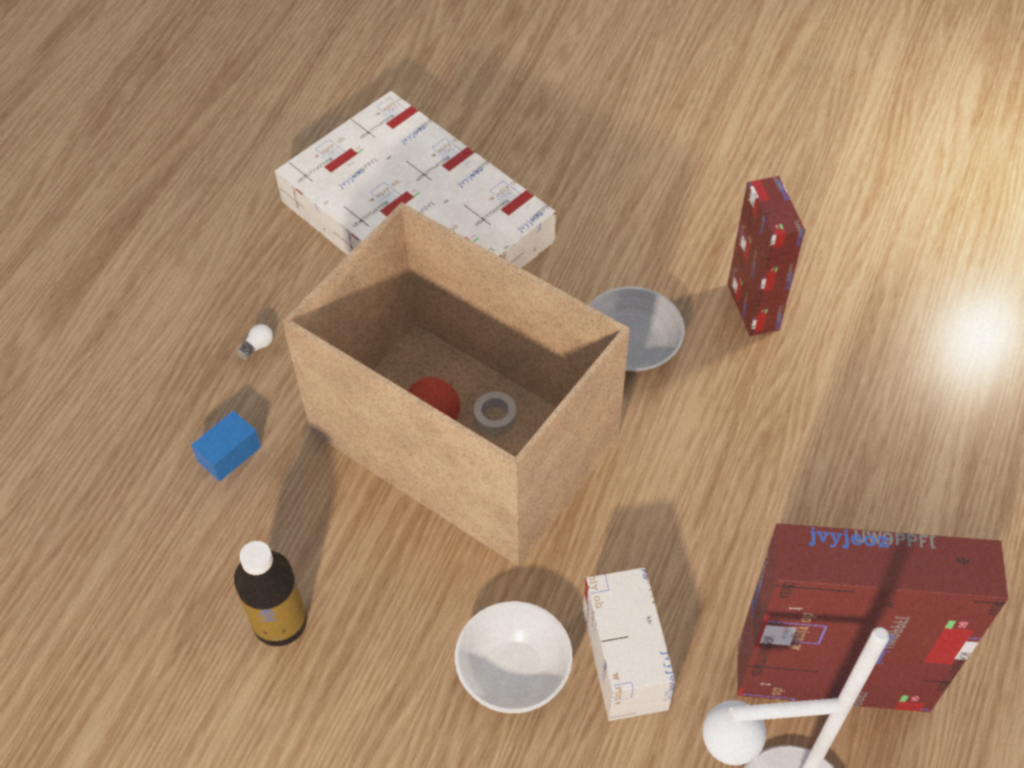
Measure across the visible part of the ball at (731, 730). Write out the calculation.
Physical span ≈ 5.2 cm
Opposite edges: (711, 709), (755, 756)
Span in pixels = √((755 - 711)² + (756 - 709)²) = 64 px
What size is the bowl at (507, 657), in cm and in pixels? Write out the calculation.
Physical span ≈ 12.0 cm
Opposite edges: (455, 657), (571, 657)
Span in pixels = 571 - 455 = 116 px
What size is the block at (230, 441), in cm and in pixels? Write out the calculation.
Physical span ≈ 7.1 cm
Opposite edges: (202, 465), (250, 425)
Span in pixels = √((250 - 202)² + (465 - 425)²) = 62 px
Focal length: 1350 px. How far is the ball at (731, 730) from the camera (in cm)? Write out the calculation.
Depth = focal length · physical span / span in pixels = 1350 · 5.2 / 64 = 109.7 cm
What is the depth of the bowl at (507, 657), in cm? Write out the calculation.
Depth = focal length · physical span / span in pixels = 1350 · 12.0 / 116 = 139.7 cm
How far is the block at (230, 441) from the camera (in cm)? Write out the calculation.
Depth = focal length · physical span / span in pixels = 1350 · 7.1 / 62 = 154.6 cm
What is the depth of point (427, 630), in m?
1.446
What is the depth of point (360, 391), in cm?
141.0
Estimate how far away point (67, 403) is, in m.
1.614
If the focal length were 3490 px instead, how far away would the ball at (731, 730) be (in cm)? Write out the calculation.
Depth = focal length · physical span / span in pixels = 3490 · 5.2 / 64 = 283.6 cm
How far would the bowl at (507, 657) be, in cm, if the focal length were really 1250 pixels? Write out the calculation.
Depth = focal length · physical span / span in pixels = 1250 · 12.0 / 116 = 129.3 cm
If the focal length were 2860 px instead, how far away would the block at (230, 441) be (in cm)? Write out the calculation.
Depth = focal length · physical span / span in pixels = 2860 · 7.1 / 62 = 327.5 cm
